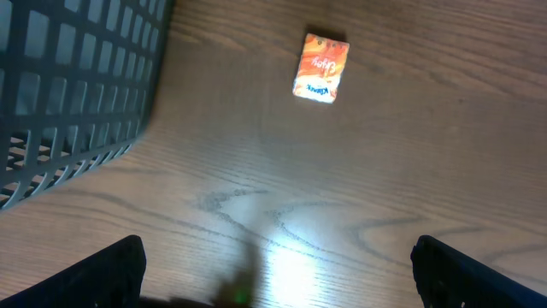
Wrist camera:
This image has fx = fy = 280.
The gripper is lined up with the orange packet once it moves 5.7 centimetres right and 3.1 centimetres up.
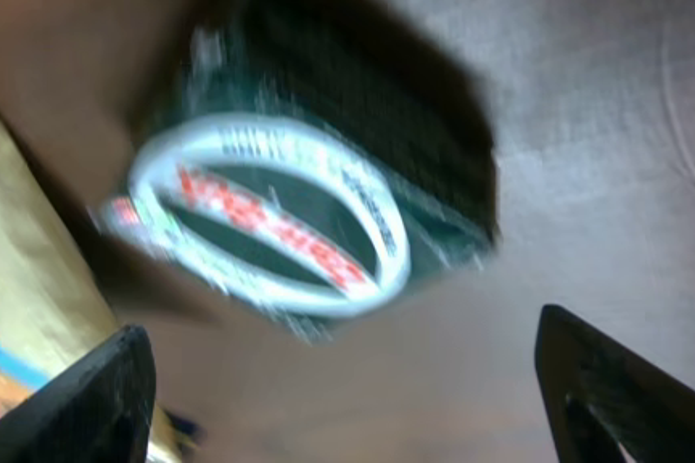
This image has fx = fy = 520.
The gripper is lined up with the small dark green packet once it moves 0.4 centimetres left and 2.9 centimetres up.
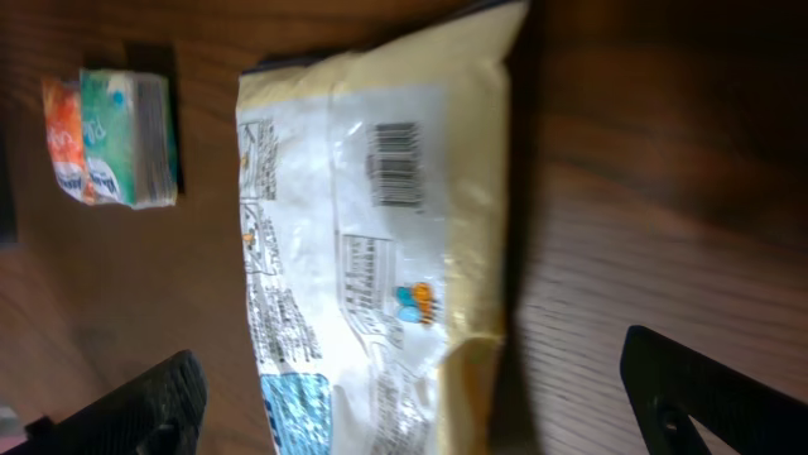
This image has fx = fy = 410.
The gripper is lined up with the green packet located at 128,128 once it moves 14.7 centimetres left and 2.8 centimetres up.
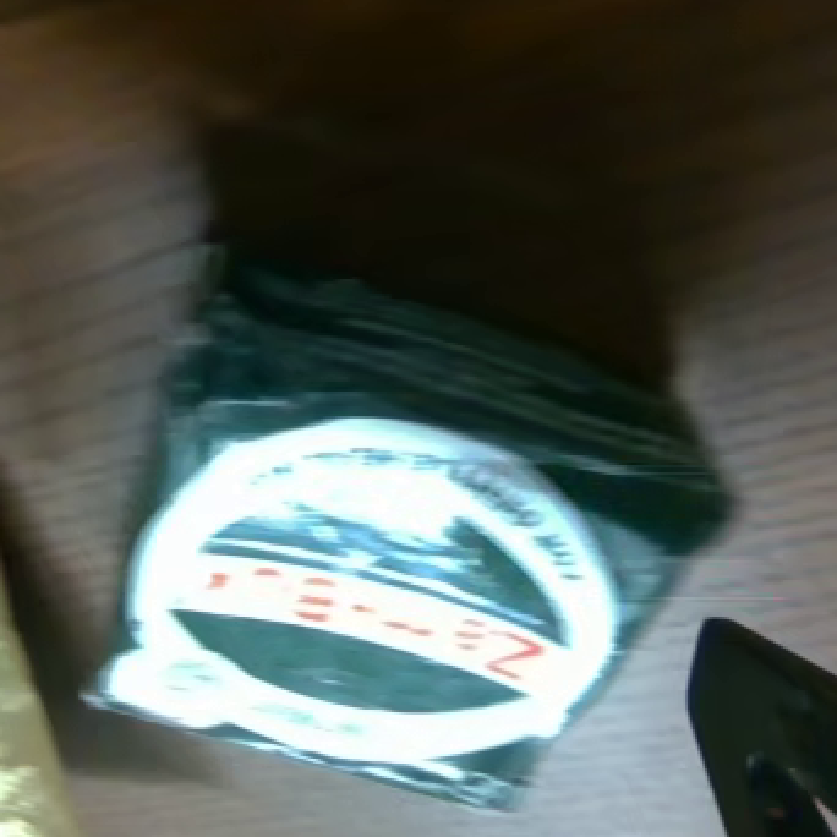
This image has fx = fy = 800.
The gripper is lined up with the small dark green packet once it moves 1.4 centimetres right and 2.8 centimetres up.
